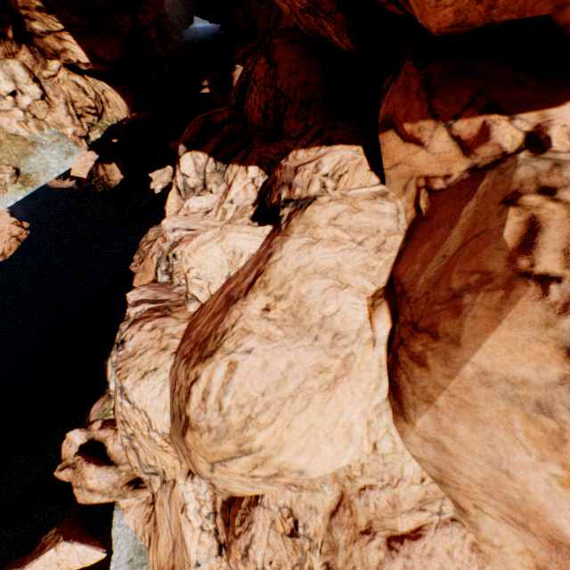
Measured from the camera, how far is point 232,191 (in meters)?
13.4

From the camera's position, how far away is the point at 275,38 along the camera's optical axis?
13930 millimetres

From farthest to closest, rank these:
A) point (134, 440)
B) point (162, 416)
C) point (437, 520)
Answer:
1. point (134, 440)
2. point (162, 416)
3. point (437, 520)

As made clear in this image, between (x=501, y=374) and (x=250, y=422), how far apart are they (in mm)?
3726

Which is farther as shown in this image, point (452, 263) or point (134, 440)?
point (134, 440)

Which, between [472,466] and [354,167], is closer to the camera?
[472,466]

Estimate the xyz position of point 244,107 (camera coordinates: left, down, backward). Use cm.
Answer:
(215, -942, -1511)

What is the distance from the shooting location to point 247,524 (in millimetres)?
4672

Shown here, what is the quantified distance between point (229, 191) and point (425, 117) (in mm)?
9245

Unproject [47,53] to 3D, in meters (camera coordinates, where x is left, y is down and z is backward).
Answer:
(20.48, -19.94, -24.59)

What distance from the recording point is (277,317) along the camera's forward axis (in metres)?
5.48

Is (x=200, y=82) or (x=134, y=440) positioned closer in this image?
(x=134, y=440)

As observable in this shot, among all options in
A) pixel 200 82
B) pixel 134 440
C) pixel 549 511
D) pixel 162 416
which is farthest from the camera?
pixel 200 82

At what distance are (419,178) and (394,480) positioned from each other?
5.99 meters

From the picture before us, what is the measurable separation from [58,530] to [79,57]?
33.4m

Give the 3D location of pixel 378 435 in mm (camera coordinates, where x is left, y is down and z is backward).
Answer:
(-1598, 2577, -4895)

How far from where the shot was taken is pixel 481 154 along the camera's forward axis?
17.9 ft

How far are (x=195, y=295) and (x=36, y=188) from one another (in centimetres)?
2346

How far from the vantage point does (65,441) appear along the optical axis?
11438mm

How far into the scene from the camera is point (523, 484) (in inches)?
147

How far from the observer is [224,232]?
788 centimetres

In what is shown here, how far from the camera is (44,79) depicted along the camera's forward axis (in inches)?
962

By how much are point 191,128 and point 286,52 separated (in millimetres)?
5767
